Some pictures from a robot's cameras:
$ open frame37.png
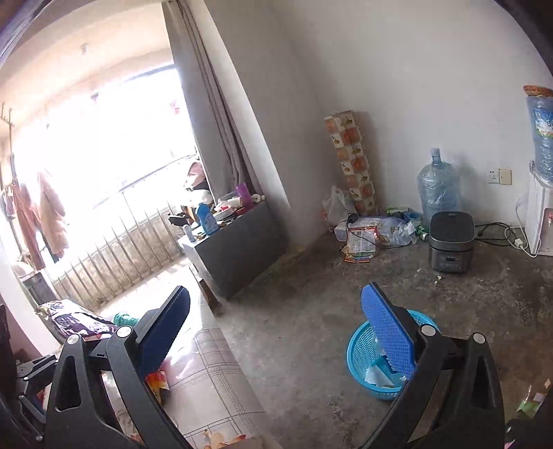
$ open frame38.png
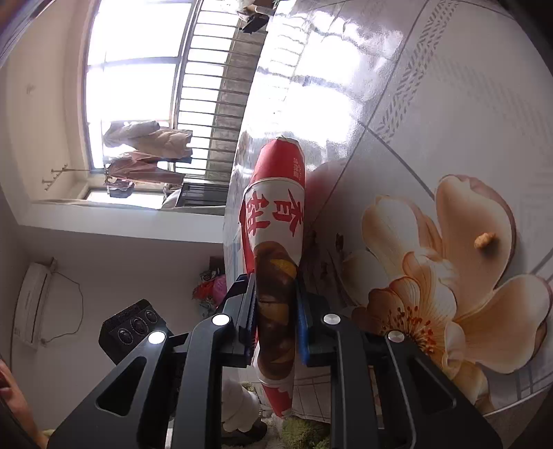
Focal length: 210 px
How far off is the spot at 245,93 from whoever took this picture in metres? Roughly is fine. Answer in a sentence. In camera coordinates, the spot at 245,93 has a depth of 2.0 m.
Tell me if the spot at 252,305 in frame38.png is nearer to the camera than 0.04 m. no
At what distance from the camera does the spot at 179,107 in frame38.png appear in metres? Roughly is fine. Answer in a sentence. The spot at 179,107 in frame38.png is at a depth of 1.9 m.
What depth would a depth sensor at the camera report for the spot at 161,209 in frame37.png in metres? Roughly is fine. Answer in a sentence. The z-distance from the camera to the spot at 161,209 in frame37.png is 2.2 m.
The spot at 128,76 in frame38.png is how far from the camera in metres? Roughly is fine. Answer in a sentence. From where the picture was taken, the spot at 128,76 in frame38.png is about 1.5 m away.
